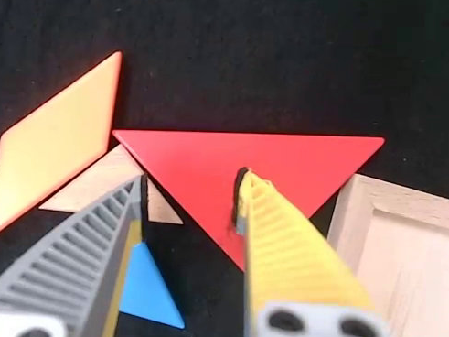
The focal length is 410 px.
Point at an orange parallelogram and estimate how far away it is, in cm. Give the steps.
Position in the image: (54, 145)
Opposite edges: (30, 113), (75, 175)
Span in pixels = sqrt((75 - 30)^2 + (175 - 113)^2) = 77 px
Real span: about 2.5 cm
Distance = focal length * real span / span in pixels = 410 * 2.5 / 77 = 13.3 cm
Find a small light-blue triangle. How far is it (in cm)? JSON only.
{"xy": [150, 288], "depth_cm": 13.7}
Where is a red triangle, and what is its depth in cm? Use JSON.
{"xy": [251, 162], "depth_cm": 14.2}
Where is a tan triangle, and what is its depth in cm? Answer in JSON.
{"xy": [104, 182], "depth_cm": 13.8}
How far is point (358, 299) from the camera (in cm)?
8.1
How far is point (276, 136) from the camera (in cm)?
14.3
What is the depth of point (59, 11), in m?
0.146
